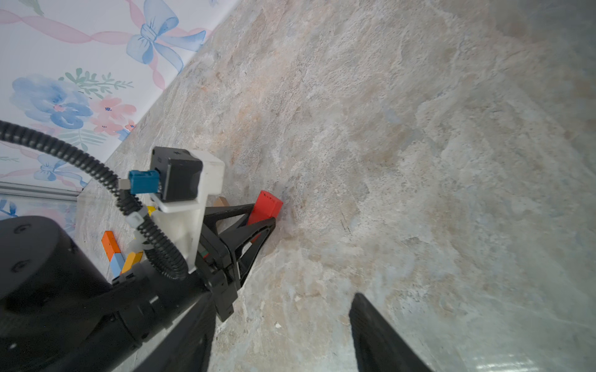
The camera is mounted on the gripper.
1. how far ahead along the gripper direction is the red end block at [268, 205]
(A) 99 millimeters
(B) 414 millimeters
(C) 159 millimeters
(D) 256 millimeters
(C)
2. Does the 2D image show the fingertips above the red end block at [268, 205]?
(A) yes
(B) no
(B)
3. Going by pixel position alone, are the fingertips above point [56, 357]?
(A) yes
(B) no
(A)
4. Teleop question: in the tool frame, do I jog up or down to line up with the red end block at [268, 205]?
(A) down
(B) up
(A)
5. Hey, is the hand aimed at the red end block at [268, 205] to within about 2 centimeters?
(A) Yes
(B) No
(B)
